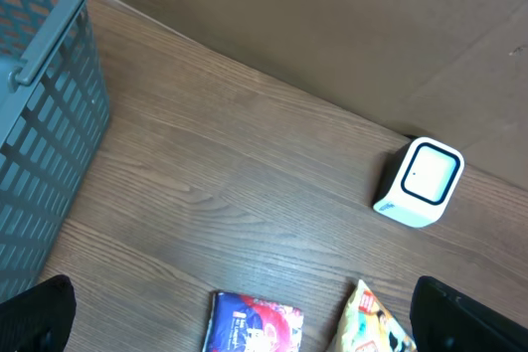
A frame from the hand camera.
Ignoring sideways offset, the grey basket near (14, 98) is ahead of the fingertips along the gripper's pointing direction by 18.4 centimetres.
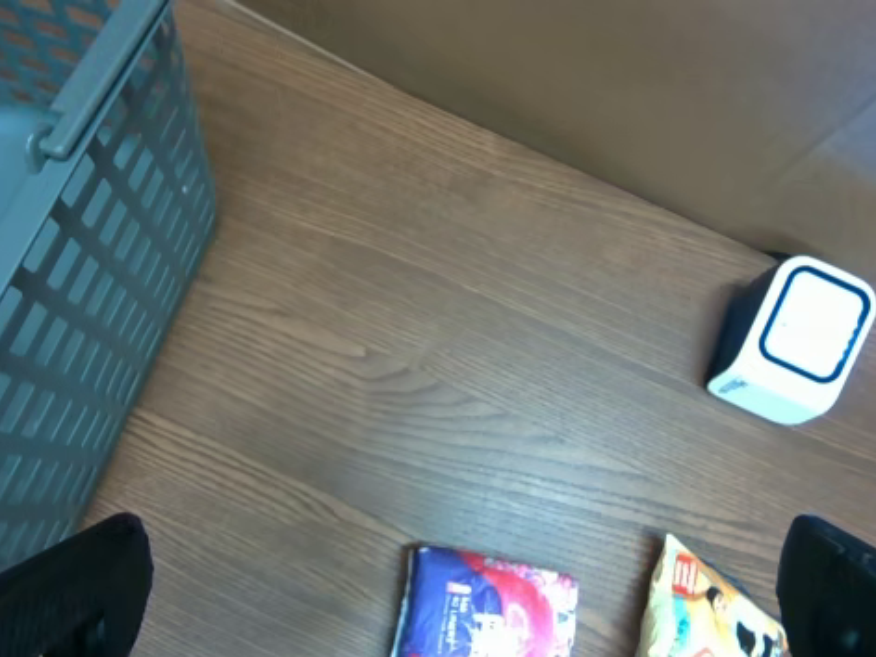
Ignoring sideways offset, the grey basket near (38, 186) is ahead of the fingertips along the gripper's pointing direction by 18.3 centimetres.
